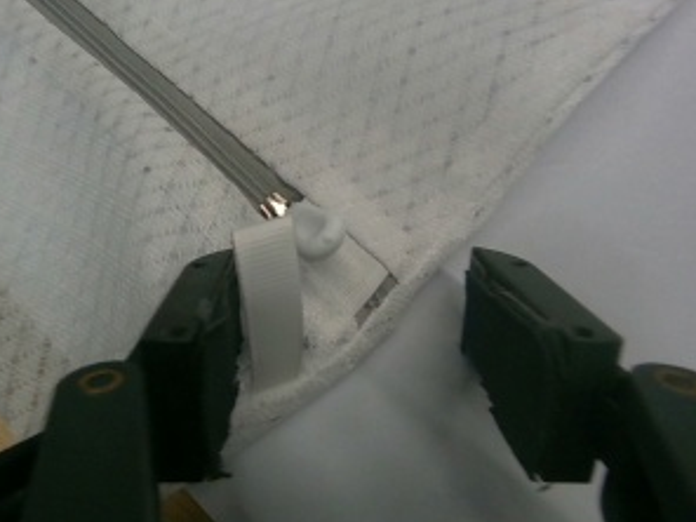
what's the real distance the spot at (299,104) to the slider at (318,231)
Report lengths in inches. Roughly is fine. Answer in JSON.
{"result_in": 2}
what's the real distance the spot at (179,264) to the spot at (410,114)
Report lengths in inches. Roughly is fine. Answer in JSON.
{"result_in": 3}
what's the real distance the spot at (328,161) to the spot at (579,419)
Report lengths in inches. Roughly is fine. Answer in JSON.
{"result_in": 3}
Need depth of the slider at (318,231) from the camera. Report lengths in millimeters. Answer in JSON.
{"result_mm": 108}
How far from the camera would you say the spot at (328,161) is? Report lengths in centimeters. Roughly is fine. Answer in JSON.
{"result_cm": 13}
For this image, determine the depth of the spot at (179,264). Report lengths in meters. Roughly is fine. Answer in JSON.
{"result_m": 0.10}
